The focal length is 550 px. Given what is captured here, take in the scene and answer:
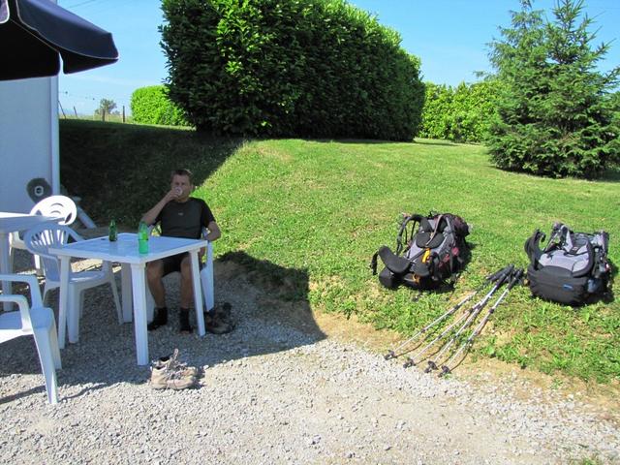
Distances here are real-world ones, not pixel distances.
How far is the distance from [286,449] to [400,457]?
625 mm

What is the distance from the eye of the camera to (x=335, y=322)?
4.93 m

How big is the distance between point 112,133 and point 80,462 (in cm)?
1002

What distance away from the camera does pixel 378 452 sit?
119 inches

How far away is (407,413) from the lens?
3.49m

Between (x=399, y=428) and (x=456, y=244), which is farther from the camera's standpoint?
(x=456, y=244)

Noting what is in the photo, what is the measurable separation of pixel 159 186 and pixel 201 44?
2695 mm

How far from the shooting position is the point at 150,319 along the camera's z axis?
471cm

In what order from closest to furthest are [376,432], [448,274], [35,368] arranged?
1. [376,432]
2. [35,368]
3. [448,274]

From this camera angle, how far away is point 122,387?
3.62 m

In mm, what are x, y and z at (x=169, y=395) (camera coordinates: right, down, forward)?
(-905, 1048, 3533)

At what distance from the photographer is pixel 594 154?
10062 millimetres

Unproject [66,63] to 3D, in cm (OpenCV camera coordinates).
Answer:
(-191, -133, 432)

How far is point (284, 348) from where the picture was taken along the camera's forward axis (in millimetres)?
4457

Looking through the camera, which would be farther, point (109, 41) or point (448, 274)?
point (448, 274)

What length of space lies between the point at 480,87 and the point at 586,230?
14.7 m

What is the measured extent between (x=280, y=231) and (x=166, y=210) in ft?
7.00

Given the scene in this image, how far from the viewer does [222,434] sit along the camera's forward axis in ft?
10.3

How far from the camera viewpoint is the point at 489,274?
5285 mm

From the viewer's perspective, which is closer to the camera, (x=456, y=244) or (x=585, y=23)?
(x=456, y=244)

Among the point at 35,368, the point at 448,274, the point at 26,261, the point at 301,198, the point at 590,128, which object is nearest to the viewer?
the point at 35,368

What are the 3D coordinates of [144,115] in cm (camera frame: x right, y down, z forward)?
(-677, -478, 2255)

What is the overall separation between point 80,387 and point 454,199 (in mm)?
5879
